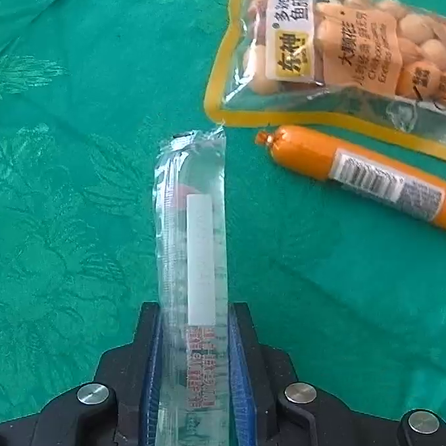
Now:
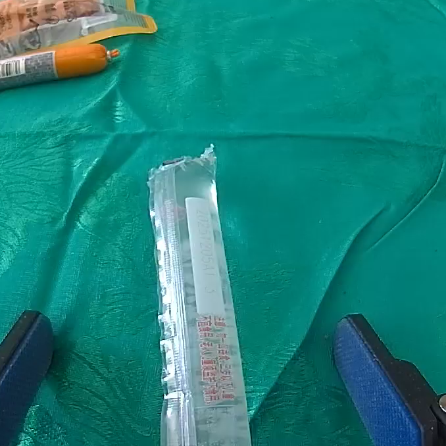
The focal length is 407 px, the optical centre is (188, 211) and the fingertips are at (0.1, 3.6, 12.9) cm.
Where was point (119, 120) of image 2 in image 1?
out of view
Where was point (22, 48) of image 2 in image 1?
[386, 122]
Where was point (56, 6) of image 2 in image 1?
out of view
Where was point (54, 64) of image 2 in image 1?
[437, 212]
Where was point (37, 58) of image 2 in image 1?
[421, 191]
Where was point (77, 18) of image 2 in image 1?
out of view
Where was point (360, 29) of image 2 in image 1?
out of view
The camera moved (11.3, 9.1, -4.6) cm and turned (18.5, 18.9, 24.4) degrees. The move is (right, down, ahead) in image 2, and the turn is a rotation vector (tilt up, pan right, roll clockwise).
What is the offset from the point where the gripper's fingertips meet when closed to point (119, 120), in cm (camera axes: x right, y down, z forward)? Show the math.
In image 1: out of view, so can't triangulate
Depth by eye ≈ 17.7 cm
Right of the camera ≈ -3.1 cm
Down from the camera ≈ -4.1 cm
Offset = (right, down, depth) - fingertips = (-3.1, -4.1, 17.7) - (0.1, 3.6, 12.9) = (-3.2, -7.7, 4.8) cm
Is that point where the fingertips would close? no
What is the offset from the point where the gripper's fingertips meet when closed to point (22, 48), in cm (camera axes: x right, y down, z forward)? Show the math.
In image 1: (386, 122)
Lens distortion: too large to triangulate
Depth by eye ≈ 20.5 cm
Right of the camera ≈ -9.5 cm
Down from the camera ≈ -9.3 cm
Offset = (right, down, depth) - fingertips = (-9.5, -9.3, 20.5) - (0.1, 3.6, 12.9) = (-9.6, -12.9, 7.6) cm
Is that point where the fingertips would close? no
